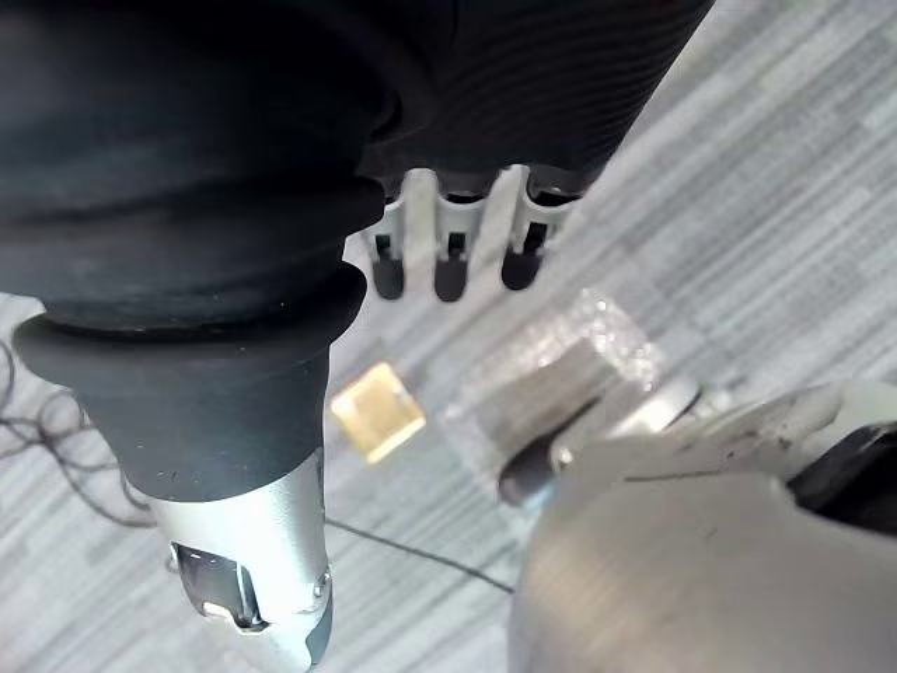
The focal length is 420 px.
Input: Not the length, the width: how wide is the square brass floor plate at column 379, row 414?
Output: Approximately 0.10 meters.
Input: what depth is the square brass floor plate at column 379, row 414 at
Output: Approximately 0.59 meters.
